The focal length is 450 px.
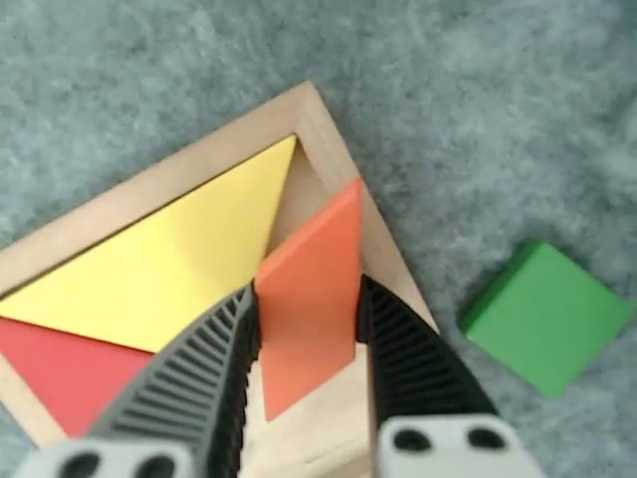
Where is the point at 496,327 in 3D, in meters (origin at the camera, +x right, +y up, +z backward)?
(0.052, -0.026, -0.126)

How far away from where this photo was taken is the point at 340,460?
140mm

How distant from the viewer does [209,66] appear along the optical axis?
0.112 m

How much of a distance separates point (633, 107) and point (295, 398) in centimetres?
11.7

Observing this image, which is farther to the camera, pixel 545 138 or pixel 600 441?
pixel 600 441

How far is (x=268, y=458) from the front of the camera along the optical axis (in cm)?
14.0

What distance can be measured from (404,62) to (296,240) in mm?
53

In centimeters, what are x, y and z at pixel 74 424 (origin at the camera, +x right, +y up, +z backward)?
(-6.7, -5.4, -13.0)

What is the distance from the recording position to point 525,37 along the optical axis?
11.3cm

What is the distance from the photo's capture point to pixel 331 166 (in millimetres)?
113

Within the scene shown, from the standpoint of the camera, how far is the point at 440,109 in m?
0.117

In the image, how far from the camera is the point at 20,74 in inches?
4.46

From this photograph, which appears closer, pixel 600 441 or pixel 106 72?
pixel 106 72

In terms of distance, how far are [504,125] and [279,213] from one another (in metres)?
0.063

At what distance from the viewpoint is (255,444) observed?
5.43 inches

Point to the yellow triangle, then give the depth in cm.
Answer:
(184, 265), 11.6 cm

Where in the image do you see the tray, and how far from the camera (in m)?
(333, 133), 0.110 m

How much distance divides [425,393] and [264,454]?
0.247 feet
